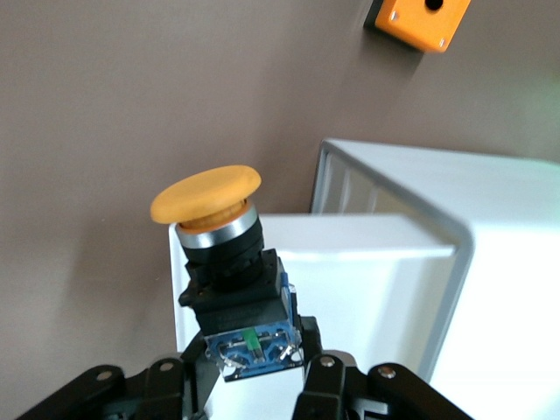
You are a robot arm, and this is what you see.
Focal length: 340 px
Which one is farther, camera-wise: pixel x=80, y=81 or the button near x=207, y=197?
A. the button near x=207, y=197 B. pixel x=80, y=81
B. pixel x=80, y=81
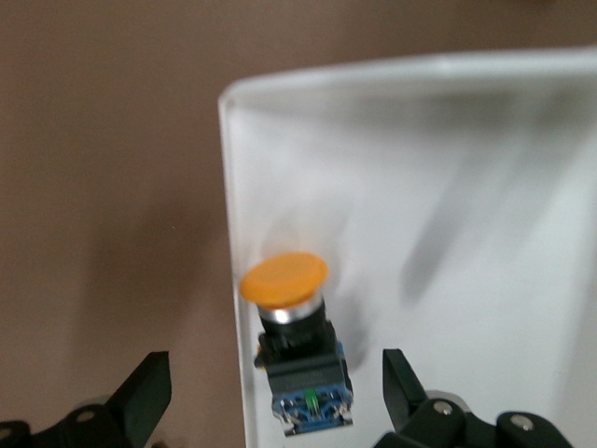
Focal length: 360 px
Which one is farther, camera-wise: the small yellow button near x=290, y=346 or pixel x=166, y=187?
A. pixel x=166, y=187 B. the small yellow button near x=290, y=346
A. pixel x=166, y=187
